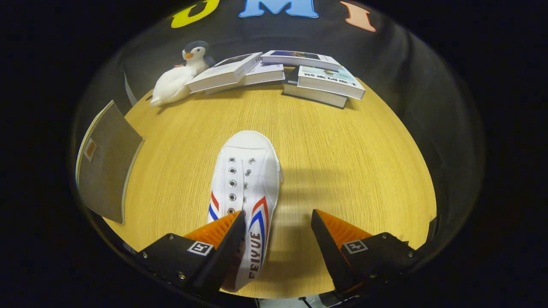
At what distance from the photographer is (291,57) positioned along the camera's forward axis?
0.966 feet

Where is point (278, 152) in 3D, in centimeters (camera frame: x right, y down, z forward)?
(0.0, -1.2, 22.8)

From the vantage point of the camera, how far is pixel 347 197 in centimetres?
18.8

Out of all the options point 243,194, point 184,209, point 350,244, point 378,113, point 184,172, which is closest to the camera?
point 350,244

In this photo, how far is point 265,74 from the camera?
0.293 m

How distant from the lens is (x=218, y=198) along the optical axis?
0.466 ft

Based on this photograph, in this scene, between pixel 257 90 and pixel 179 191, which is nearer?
pixel 179 191

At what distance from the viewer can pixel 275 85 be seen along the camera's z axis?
0.341 m

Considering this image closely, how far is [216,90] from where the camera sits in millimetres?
321

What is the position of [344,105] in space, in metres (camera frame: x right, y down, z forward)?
(0.161, -0.149, 0.291)

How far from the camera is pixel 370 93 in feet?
1.170

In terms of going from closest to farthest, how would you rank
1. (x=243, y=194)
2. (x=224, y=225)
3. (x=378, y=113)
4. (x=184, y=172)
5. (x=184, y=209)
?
(x=224, y=225) < (x=243, y=194) < (x=184, y=209) < (x=184, y=172) < (x=378, y=113)

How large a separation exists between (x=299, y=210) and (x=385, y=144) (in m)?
0.236

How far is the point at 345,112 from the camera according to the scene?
0.281 m

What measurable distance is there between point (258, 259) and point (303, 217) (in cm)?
9.1

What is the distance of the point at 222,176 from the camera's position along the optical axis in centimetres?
15.8

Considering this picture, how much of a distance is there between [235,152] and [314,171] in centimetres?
12.0

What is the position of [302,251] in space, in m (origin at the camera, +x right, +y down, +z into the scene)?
(0.034, 0.142, 0.149)

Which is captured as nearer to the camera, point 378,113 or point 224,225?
point 224,225

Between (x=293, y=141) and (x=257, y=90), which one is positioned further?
(x=257, y=90)

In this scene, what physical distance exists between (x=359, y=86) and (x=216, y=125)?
1.135 feet

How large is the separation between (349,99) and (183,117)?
17.39 inches

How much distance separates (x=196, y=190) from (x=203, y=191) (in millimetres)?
14
